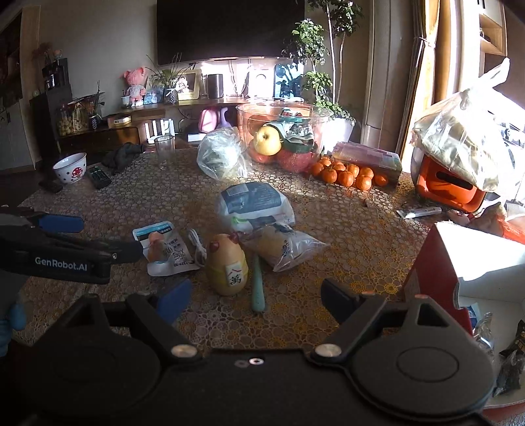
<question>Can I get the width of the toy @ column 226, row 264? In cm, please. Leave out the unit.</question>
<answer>4.6</answer>
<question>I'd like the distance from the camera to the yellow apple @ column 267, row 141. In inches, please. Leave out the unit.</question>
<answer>20.5</answer>
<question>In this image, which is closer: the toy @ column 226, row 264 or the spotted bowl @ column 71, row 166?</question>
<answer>toy</answer>
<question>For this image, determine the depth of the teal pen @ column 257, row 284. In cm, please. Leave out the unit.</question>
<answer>29.2</answer>
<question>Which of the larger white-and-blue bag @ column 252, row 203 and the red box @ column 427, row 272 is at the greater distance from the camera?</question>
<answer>larger white-and-blue bag</answer>
